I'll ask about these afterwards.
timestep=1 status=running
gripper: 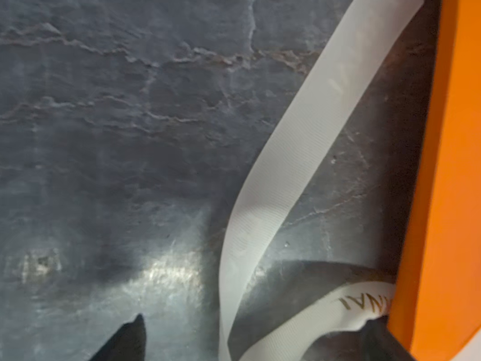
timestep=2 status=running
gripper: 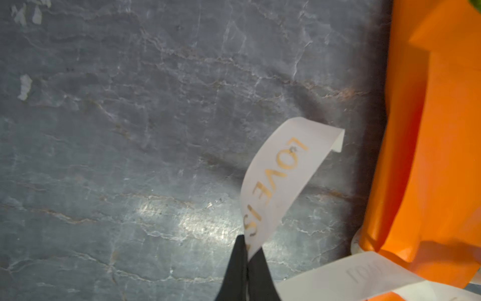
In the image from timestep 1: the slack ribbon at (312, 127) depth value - 0.122 m
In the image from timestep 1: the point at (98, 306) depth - 0.115 m
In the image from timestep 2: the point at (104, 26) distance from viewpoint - 0.129 m
